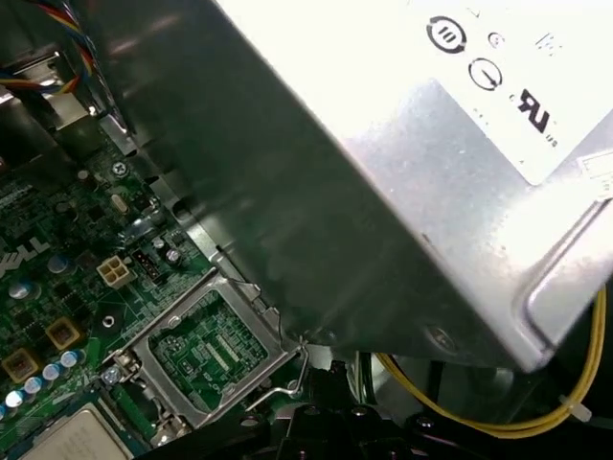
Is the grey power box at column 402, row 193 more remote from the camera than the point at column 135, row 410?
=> no
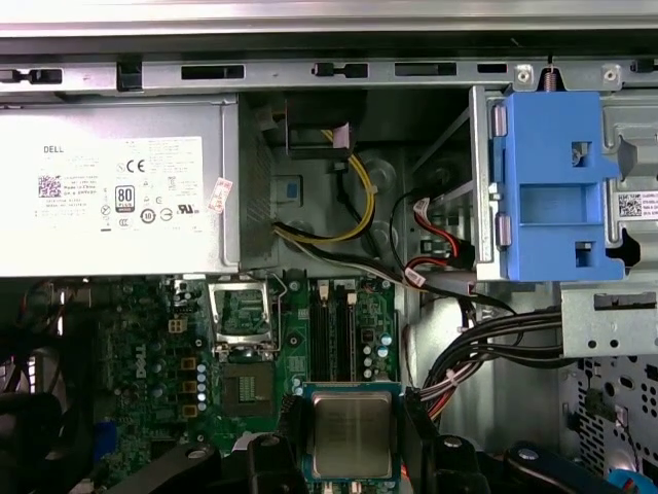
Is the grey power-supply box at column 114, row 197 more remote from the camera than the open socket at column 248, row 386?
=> no
